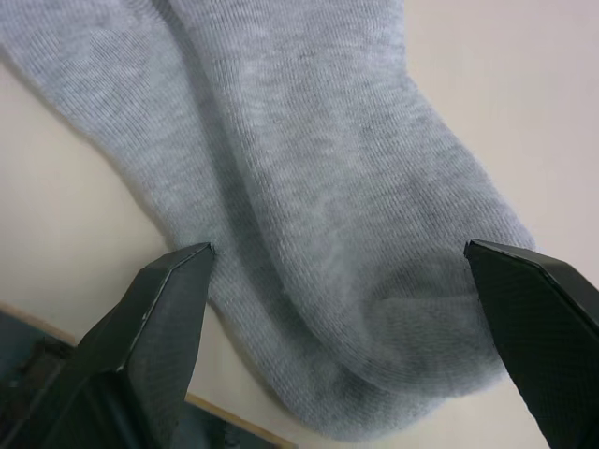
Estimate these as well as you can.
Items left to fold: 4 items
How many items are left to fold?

4 items

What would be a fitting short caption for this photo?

Grey knit fabric between gripper fingers

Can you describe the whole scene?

A grey ribbed-knit item lies folded on a pale, plain surface, reaching down from the top of the view. Two black gripper fingers come in from the lower left and the right. Past the edge of the surface, the lower left corner is dark.

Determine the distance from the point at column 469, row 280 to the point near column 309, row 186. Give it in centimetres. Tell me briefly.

Approximately 5.0 centimetres.

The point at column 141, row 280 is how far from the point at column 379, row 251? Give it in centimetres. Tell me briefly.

I'd say 6.2 centimetres.

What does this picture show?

It shows a soft grey knitted item, which looks like a sock, lying on a pale surface between two dark gripper fingers.

